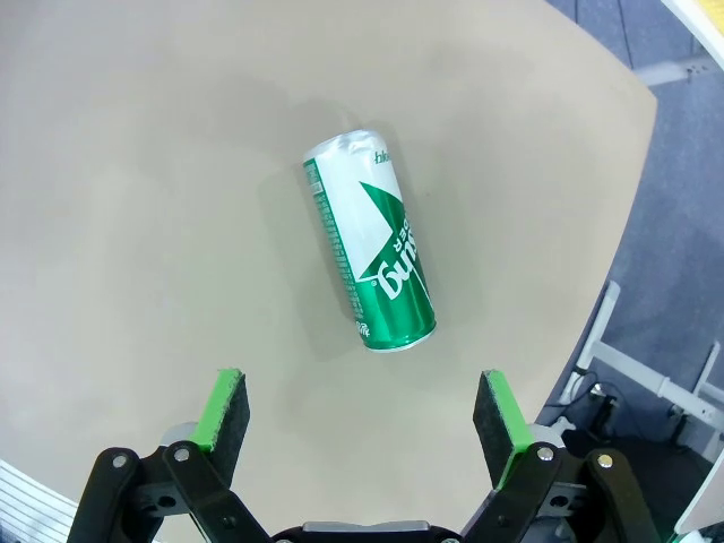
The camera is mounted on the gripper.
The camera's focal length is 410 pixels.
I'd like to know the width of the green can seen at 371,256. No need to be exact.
About 5 cm, judging by the image.
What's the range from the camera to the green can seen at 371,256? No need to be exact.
24 cm, roughly.
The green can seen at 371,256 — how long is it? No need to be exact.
14 cm, roughly.
